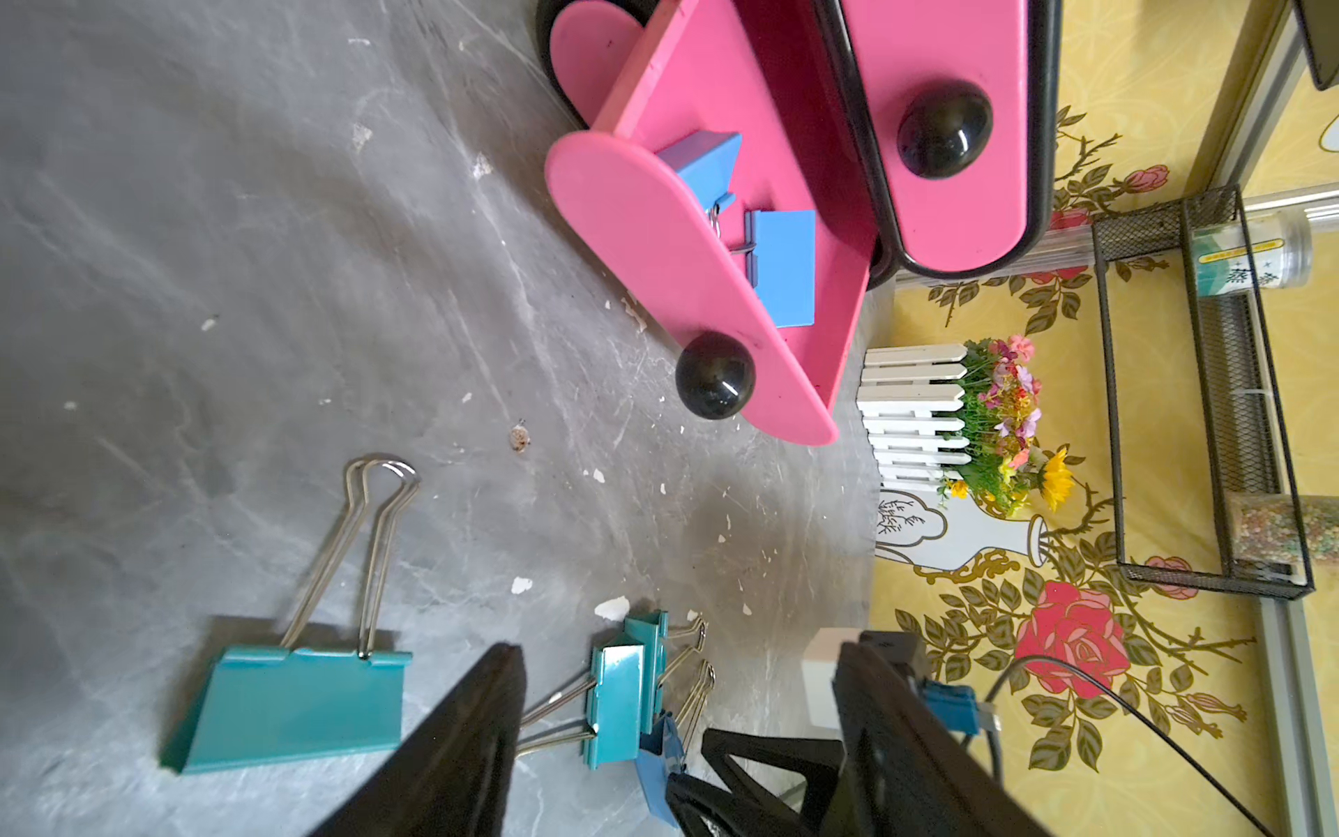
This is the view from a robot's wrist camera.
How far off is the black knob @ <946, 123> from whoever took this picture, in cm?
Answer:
16.4 cm.
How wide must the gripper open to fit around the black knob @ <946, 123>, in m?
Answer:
0.029 m.
